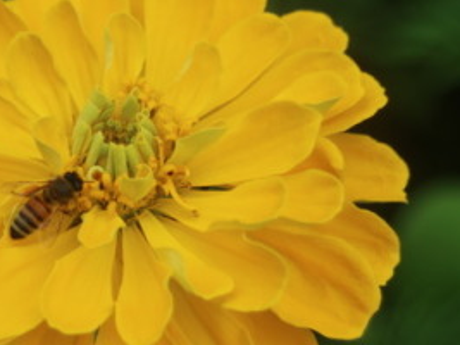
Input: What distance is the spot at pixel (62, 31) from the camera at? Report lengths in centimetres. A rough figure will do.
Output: 23 centimetres.
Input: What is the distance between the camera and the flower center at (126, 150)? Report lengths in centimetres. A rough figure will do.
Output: 22 centimetres.
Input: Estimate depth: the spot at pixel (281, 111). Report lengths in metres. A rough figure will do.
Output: 0.21 metres.
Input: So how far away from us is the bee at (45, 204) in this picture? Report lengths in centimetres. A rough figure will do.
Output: 21 centimetres.
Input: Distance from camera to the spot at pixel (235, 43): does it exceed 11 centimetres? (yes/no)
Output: Yes.
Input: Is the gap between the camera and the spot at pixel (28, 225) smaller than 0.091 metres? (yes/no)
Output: No.
